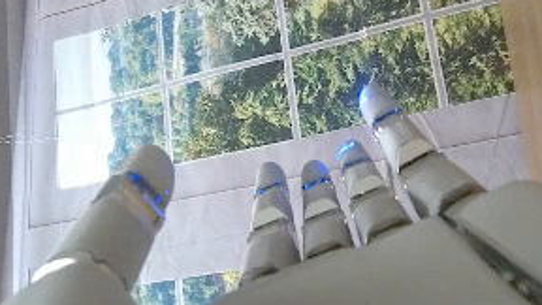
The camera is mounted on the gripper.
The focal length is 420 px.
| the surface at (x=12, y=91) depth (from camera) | 757 mm. |
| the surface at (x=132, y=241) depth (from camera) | 108 mm. |
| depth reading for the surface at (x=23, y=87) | 750 mm. |
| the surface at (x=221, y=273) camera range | 588 mm. |
